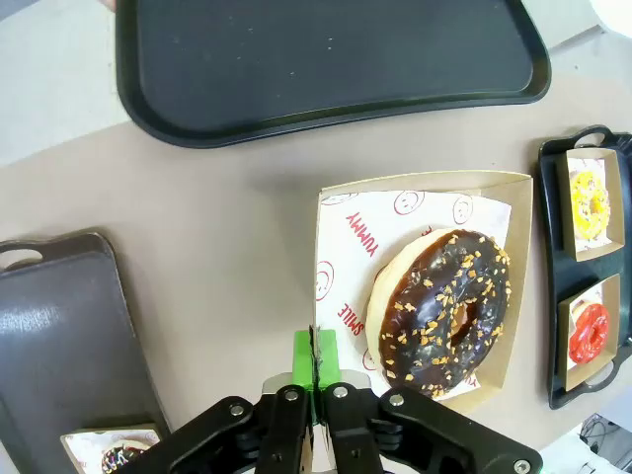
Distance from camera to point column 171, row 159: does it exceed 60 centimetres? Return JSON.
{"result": false}
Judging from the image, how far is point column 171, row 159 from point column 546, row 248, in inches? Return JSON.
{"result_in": 18.0}
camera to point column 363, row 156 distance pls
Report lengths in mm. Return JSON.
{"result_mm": 359}
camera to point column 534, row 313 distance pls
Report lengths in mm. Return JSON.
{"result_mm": 410}
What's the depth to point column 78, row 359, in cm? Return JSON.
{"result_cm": 32.1}
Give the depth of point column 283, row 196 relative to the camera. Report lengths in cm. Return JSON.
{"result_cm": 34.8}
